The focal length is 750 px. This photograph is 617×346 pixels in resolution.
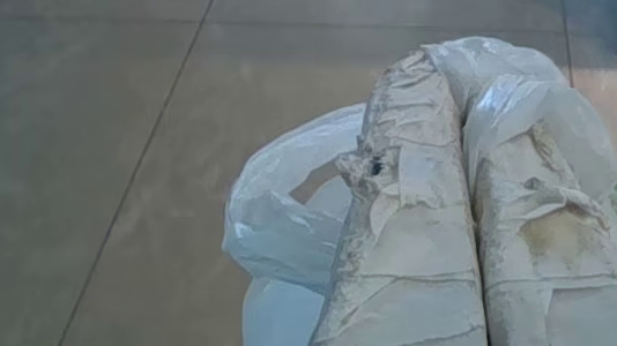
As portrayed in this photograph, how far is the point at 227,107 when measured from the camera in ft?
3.755

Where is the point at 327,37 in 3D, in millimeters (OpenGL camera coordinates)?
(32, 225, -1230)

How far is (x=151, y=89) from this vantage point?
1.192 meters

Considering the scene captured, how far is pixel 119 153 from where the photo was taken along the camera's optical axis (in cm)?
110.6

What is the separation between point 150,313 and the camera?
36.40 inches

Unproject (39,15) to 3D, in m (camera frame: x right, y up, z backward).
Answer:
(-0.470, 0.281, -1.360)

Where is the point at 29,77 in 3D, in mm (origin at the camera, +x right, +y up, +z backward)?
(-443, 155, -1242)

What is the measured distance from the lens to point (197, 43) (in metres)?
1.257

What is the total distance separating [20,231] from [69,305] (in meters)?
0.149

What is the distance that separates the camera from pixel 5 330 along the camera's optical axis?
934 mm

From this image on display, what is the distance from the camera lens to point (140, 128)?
113.9 centimetres

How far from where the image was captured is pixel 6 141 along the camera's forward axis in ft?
3.778

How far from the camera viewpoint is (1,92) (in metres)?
1.227
